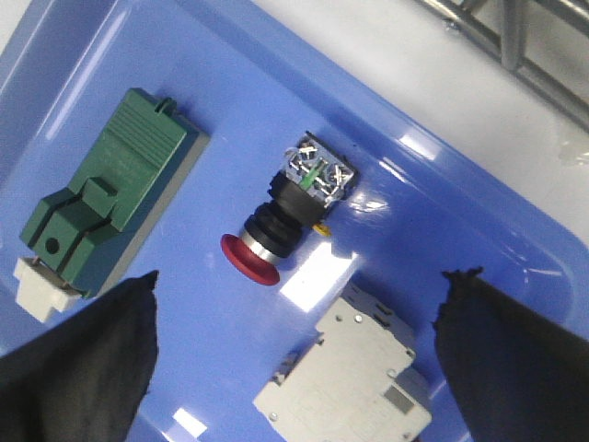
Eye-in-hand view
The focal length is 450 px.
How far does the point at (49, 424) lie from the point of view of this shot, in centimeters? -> 6.7 cm or so.
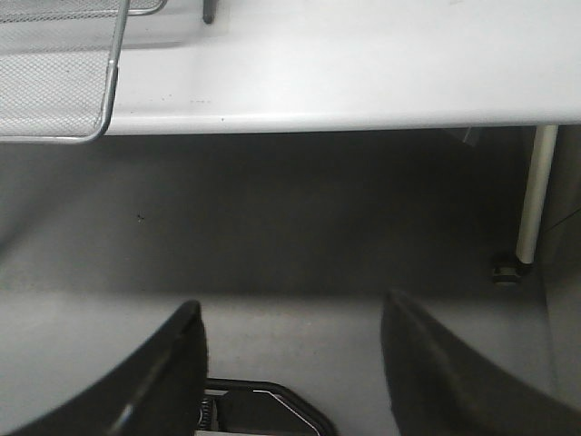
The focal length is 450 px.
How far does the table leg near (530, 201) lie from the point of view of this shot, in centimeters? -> 78.5 cm or so.
